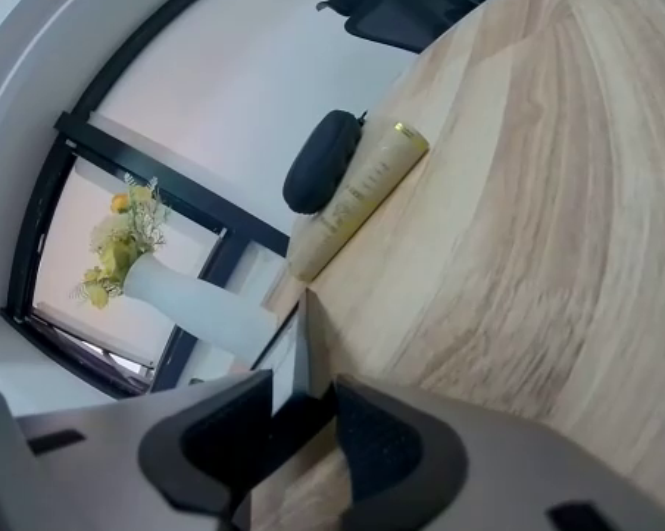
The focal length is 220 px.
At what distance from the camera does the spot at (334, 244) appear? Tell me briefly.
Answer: Somewhere near 26.3 centimetres.
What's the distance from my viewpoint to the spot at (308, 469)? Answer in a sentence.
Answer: It's 12.1 centimetres away.
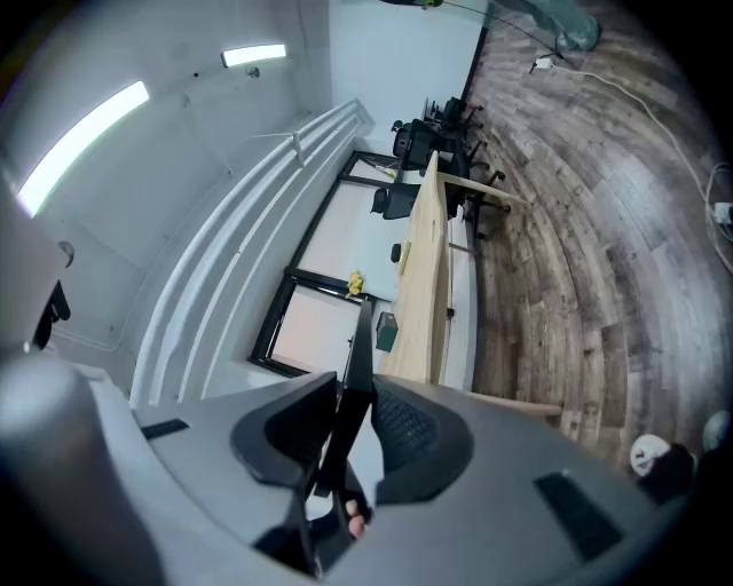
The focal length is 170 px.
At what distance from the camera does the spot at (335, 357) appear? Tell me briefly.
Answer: Somewhere near 153.1 centimetres.
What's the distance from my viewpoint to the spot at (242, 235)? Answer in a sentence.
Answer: It's 117.5 centimetres away.
